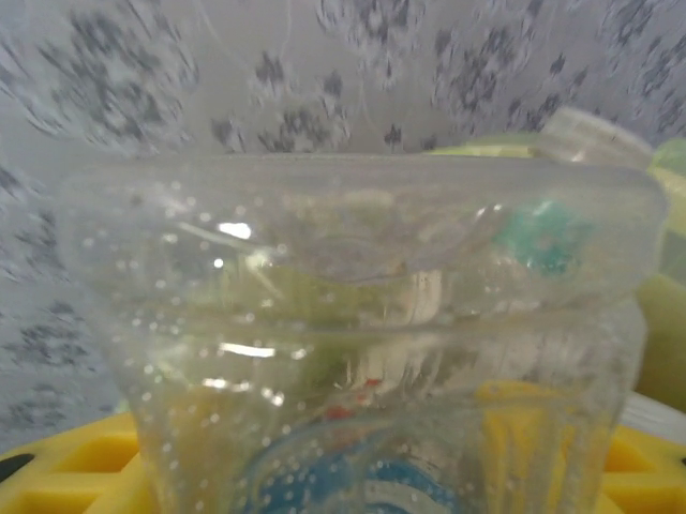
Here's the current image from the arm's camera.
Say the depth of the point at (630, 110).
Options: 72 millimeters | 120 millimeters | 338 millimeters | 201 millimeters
338 millimeters
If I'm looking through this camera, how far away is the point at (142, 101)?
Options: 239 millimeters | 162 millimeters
162 millimeters
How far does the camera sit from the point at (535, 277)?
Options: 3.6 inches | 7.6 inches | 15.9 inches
7.6 inches
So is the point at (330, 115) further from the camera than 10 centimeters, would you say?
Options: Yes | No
Yes
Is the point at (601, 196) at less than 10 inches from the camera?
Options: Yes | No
Yes
